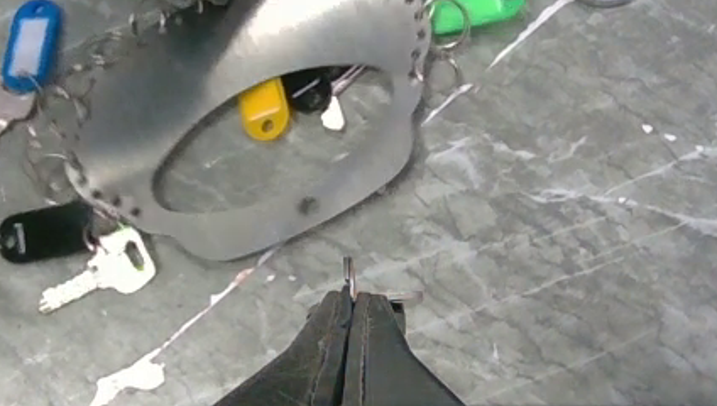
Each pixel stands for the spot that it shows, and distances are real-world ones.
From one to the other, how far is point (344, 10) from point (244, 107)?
64mm

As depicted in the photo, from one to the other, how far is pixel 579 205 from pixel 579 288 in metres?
0.036

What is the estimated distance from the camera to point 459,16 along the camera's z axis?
1.097 feet

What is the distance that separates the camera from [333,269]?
313 mm

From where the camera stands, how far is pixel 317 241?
31.7cm

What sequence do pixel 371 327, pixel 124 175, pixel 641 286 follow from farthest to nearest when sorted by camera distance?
1. pixel 124 175
2. pixel 641 286
3. pixel 371 327

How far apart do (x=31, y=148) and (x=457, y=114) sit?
0.634 ft

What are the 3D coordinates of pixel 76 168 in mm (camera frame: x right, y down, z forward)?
(-126, -15, 333)

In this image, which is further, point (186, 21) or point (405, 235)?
point (186, 21)

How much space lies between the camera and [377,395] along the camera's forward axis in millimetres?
88

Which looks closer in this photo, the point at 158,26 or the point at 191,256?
the point at 191,256

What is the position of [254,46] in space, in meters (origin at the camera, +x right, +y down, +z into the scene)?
(-0.047, -0.071, 0.337)

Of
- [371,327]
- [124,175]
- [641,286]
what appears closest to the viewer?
[371,327]

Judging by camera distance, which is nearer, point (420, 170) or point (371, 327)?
point (371, 327)

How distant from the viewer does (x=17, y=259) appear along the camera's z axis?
321 mm

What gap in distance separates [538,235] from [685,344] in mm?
74

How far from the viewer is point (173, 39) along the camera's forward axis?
34.0 cm

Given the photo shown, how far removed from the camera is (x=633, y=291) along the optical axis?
0.993ft

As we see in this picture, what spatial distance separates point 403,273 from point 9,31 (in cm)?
22.0

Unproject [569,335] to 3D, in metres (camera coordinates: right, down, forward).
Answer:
(0.087, 0.055, 0.299)

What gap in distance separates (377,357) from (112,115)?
0.874 ft

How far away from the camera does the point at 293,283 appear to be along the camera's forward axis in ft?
1.027

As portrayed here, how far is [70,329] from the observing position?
0.314 metres
